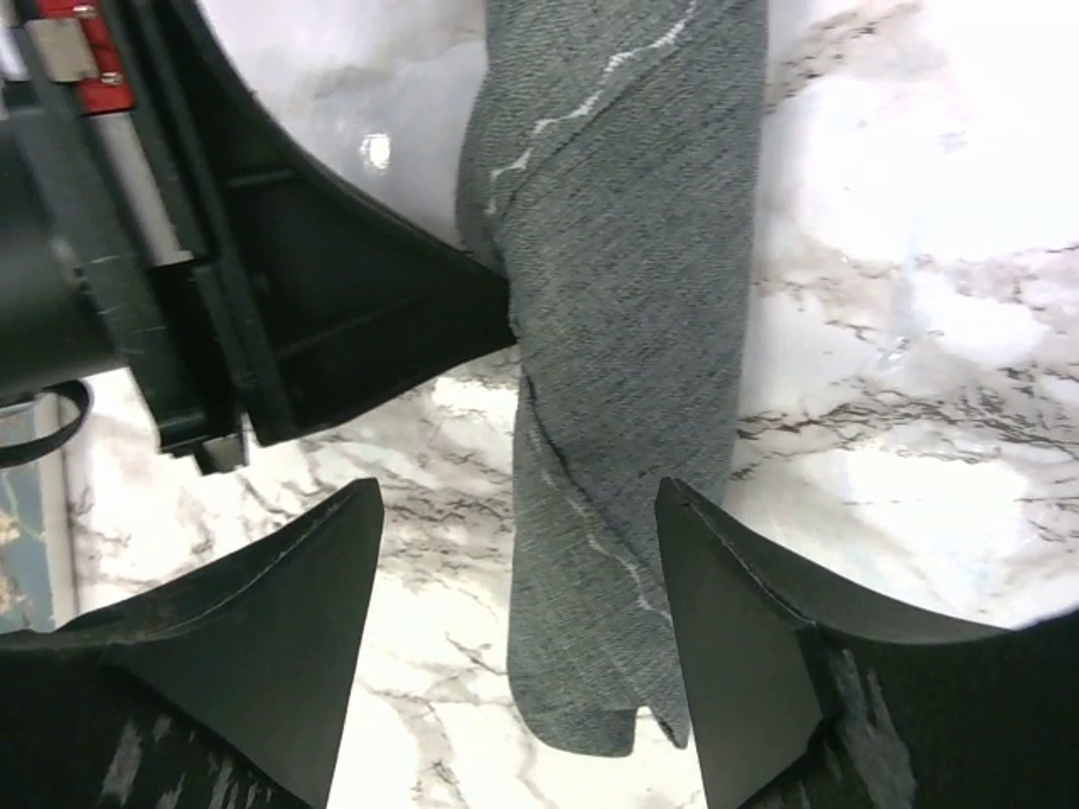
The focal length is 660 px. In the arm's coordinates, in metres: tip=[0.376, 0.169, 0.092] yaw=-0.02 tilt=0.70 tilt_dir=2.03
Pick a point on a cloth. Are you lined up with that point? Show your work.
Cloth: at (612, 142)
Where the gripper would land if lowered vertically: (563, 453)
Gap right in the image: about 0.013 m
Gap up in the image: about 0.076 m
Image right, in the arm's axes = (cos(yaw), sin(yaw)) = (cos(-0.02), sin(-0.02)) = (1.000, -0.020)
Image up, in the arm's axes = (-sin(yaw), cos(yaw)) = (0.020, 1.000)
Move = gap right * image right + gap up * image up = 0.013 * (1.000, -0.020) + 0.076 * (0.020, 1.000) = (0.015, 0.076) m
New position = tip + move = (0.376, 0.169) + (0.015, 0.076) = (0.391, 0.245) m
Distance to move = sqrt(0.015^2 + 0.076^2) = 0.077 m
Lined up (within 0.02 m)? 0.077 >= 0.02, so no
